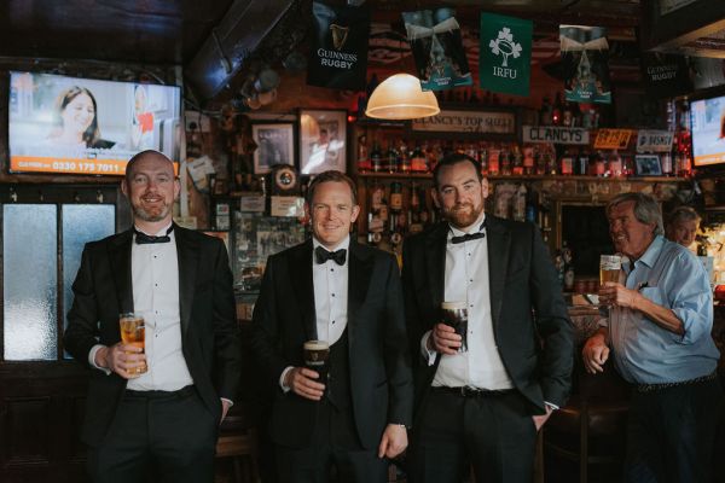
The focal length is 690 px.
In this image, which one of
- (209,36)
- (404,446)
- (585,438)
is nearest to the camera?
(404,446)

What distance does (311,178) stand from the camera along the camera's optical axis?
22.4 feet

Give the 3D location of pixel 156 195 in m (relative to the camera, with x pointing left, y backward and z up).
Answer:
(0.82, -2.77, 0.19)

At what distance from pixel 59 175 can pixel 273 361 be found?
321cm

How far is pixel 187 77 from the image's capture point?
5445 millimetres

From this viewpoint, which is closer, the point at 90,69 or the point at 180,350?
the point at 180,350

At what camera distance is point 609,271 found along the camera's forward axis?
10.3 ft

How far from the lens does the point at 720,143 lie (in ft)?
24.7

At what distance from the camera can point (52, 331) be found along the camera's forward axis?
205 inches

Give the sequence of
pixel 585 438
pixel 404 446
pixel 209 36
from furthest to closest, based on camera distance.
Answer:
pixel 209 36
pixel 585 438
pixel 404 446

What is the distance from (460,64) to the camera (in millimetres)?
4246

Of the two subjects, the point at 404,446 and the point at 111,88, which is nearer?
the point at 404,446

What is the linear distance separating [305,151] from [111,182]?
2.06 meters

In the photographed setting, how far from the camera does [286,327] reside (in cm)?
274

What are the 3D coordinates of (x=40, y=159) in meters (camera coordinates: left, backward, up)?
(2.34, -5.04, 0.59)

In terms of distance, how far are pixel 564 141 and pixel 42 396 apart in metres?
5.66

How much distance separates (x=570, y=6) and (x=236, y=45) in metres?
2.13

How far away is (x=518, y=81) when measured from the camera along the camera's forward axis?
437cm

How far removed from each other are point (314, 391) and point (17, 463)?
140 inches

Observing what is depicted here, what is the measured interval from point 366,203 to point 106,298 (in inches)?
179

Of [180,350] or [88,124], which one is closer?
[180,350]

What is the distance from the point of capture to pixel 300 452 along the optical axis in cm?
259

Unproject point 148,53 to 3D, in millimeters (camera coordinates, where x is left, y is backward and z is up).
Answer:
(1565, -5059, 1371)
